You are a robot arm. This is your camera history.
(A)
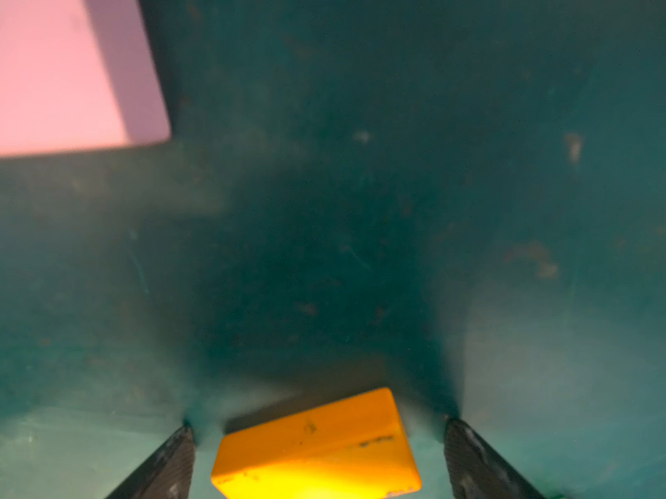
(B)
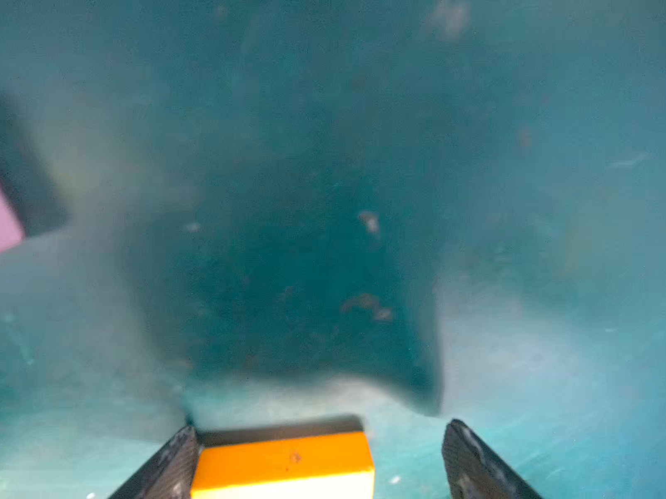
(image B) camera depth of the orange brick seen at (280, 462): 8.5 cm
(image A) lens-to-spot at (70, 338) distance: 6.9 cm
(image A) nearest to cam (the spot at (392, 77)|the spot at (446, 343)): the spot at (392, 77)
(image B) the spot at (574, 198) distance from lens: 7.5 cm
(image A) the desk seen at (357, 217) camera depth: 6.2 cm
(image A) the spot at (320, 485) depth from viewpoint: 7.9 cm
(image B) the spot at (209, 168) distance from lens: 6.0 cm
